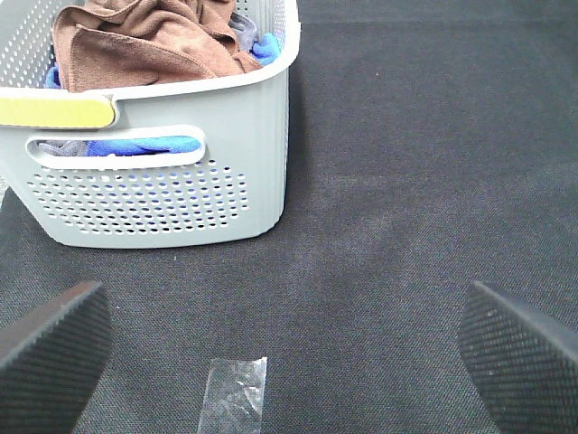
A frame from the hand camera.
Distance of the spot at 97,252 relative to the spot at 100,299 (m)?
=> 0.339 m
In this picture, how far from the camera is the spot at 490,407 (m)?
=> 0.108 m
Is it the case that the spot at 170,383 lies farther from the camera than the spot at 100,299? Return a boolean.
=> true
